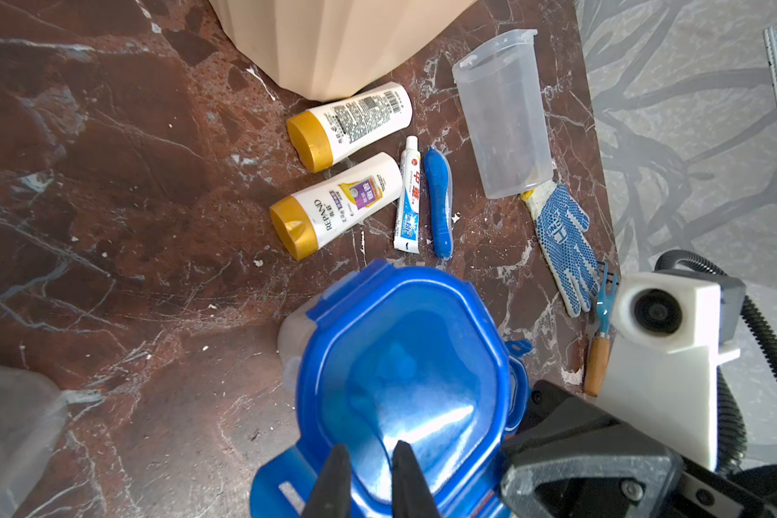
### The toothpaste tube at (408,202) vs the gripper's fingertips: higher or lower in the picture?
higher

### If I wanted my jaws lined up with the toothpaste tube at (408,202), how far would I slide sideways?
right 1.5 inches

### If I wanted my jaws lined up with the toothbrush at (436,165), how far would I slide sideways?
right 2.7 inches

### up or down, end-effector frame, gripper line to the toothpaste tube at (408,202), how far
up 0.6 inches

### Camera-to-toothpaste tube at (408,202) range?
11.9 inches

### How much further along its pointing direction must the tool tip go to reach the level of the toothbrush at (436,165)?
10.9 inches

